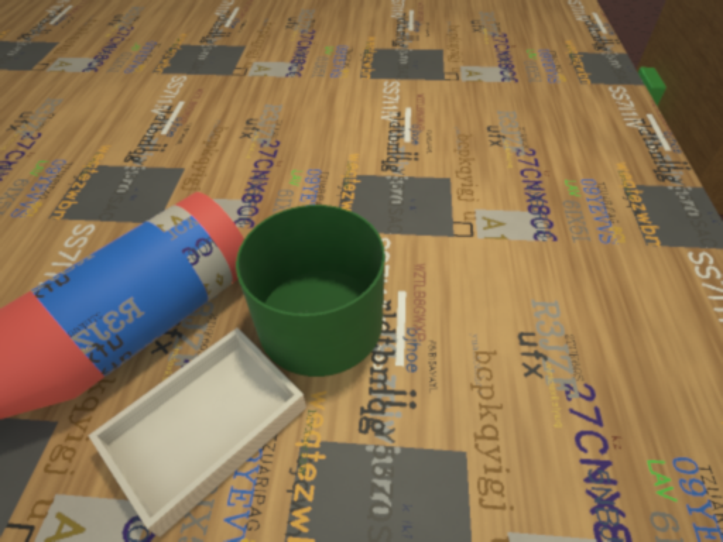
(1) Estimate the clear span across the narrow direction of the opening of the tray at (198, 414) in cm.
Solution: 4.9 cm
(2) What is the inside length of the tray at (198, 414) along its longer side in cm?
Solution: 7.7 cm
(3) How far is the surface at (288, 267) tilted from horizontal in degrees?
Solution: 90°
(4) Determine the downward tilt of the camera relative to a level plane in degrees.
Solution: 50°
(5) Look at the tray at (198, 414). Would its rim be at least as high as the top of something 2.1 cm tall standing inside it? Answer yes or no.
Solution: no
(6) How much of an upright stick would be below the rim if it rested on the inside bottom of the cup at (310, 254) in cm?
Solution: 5.3 cm
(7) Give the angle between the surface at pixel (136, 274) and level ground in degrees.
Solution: 32°
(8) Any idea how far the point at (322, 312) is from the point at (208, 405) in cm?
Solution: 8.3 cm
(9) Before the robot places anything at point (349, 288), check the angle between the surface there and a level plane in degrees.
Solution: 0°
